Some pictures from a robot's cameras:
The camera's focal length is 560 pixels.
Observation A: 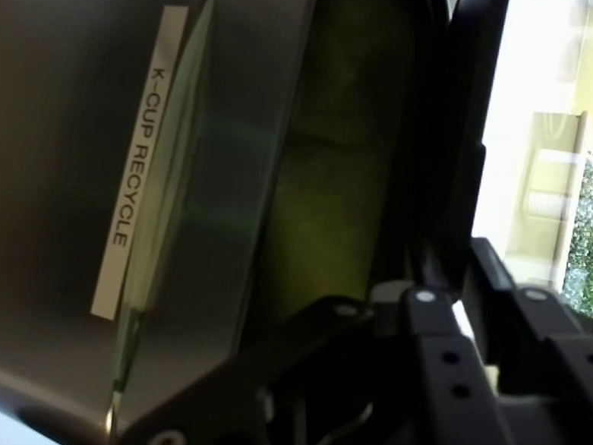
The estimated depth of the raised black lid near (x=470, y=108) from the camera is 6.1 inches.
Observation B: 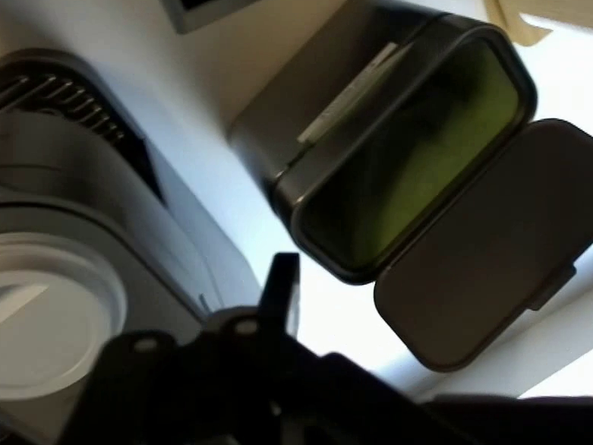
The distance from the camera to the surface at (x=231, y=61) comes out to 23.5 inches.
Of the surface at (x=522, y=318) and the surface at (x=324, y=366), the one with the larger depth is the surface at (x=522, y=318).
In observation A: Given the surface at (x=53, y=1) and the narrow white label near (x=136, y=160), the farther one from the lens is the surface at (x=53, y=1).
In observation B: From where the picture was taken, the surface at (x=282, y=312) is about 5.0 inches away.
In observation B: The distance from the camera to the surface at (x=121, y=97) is 22.9 inches.
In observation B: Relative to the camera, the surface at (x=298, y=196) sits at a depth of 17.8 inches.
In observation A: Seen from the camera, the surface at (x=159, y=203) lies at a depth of 8.4 inches.
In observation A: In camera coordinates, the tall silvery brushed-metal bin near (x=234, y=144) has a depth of 7.9 inches.
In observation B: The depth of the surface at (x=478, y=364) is 38.3 inches.
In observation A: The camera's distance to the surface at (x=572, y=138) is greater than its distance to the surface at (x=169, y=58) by 90.8 inches.
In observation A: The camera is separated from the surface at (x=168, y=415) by 3.6 inches.
